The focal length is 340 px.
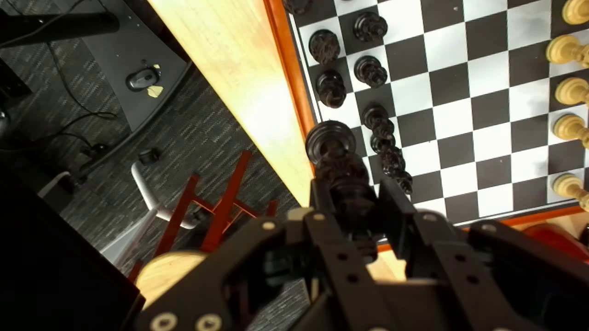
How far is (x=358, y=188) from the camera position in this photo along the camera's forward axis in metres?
0.165

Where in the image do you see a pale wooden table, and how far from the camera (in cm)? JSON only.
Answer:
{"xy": [262, 91], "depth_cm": 38.9}

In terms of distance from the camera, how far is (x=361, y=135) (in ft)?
1.275

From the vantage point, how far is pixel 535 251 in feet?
0.349

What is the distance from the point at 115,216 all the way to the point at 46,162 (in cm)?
38.7

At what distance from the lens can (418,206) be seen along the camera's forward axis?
42.6 cm

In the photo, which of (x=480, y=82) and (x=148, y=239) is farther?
(x=148, y=239)

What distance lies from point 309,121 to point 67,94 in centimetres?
145.0

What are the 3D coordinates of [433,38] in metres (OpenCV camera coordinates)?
(0.141, -0.130, 0.344)

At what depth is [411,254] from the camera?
134 mm

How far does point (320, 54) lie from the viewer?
293mm

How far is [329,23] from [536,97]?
238 mm

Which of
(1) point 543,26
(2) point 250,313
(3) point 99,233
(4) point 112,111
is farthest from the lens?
(3) point 99,233

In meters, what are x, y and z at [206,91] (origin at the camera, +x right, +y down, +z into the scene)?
(-0.359, -0.305, 1.371)

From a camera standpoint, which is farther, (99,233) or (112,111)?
(99,233)

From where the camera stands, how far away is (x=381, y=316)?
72mm

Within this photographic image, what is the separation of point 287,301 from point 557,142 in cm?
167.1

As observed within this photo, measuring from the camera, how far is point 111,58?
118.9 centimetres
